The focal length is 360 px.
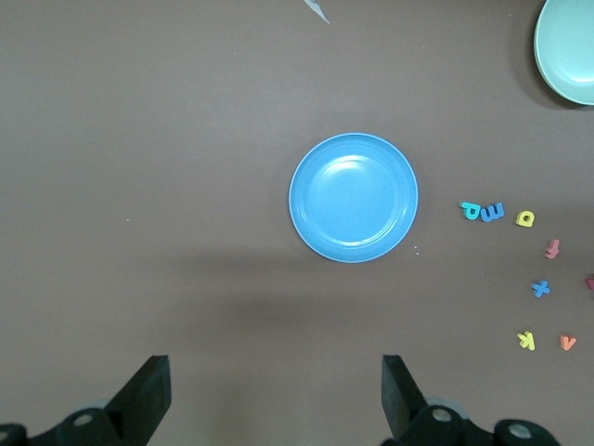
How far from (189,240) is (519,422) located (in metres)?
0.529

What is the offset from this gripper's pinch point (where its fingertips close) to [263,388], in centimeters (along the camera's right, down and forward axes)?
(-5.3, 21.6, 45.2)

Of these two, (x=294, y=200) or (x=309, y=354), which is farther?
(x=309, y=354)

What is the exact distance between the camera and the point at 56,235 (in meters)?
0.562

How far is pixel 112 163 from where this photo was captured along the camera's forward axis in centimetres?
54.8

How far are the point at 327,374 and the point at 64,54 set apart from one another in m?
0.647

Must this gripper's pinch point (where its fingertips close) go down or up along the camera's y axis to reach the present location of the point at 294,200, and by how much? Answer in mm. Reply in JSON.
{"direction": "up", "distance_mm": 103}

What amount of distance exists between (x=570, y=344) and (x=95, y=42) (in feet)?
2.987

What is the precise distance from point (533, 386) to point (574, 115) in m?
0.467

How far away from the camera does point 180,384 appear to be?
610 millimetres

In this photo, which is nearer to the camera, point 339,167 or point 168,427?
point 339,167

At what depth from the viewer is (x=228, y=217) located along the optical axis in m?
0.568

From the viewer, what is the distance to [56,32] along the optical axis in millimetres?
516

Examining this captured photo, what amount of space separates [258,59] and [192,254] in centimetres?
31.6

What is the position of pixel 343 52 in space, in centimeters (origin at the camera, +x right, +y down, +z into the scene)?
(6.6, -26.1, 53.6)

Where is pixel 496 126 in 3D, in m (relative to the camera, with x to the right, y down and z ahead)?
(0.309, -0.158, 0.563)

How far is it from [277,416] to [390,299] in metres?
0.284

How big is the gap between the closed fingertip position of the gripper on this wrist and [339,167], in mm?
425

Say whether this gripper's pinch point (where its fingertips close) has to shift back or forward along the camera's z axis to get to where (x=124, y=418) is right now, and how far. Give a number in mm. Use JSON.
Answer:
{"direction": "back", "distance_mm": 50}

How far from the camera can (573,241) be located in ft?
1.961

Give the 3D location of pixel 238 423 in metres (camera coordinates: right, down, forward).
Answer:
(-0.108, 0.343, 0.625)

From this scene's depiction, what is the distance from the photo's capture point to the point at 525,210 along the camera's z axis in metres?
0.586

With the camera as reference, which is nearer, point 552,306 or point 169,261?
point 169,261

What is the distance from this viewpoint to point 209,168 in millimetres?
555

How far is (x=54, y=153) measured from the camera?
0.542 metres
